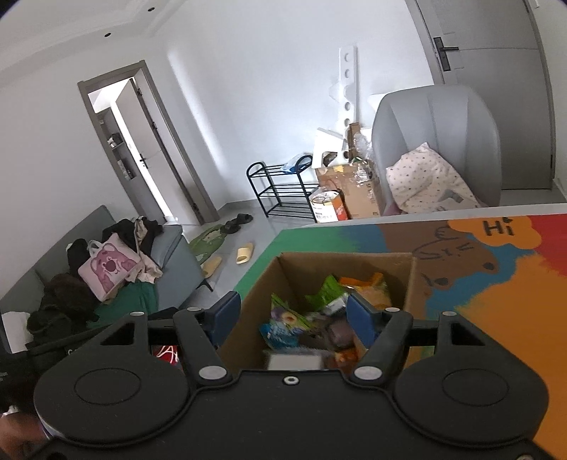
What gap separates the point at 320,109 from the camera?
1.81 metres

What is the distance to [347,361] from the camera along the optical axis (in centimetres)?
22.1

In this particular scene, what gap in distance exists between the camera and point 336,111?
1768 mm

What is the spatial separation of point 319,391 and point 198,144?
291.4cm

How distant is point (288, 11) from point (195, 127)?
5.086ft

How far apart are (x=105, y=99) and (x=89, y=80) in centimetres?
119.5

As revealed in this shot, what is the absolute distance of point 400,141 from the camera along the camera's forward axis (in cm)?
85.8

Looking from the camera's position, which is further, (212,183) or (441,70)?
(212,183)

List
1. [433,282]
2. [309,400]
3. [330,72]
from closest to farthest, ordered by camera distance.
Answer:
[309,400] → [433,282] → [330,72]

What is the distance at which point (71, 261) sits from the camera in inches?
50.94

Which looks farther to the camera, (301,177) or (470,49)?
(301,177)

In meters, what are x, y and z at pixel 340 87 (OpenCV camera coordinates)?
(0.332, -0.992, 1.578)

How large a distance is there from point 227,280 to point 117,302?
80.4 centimetres

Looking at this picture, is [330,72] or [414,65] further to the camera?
[330,72]

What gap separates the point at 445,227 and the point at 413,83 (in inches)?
59.11

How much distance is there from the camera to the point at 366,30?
1.30m

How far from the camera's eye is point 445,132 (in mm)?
777

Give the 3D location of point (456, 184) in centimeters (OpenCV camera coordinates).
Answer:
(55.5, -16.6, 75.6)

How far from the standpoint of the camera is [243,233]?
239.4 centimetres

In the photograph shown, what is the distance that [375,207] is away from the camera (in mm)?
1755

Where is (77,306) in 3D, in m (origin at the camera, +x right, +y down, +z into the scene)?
(-1.265, 0.429, 1.142)

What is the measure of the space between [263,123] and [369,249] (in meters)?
2.00

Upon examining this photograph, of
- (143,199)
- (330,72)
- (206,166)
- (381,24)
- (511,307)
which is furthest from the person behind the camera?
(143,199)
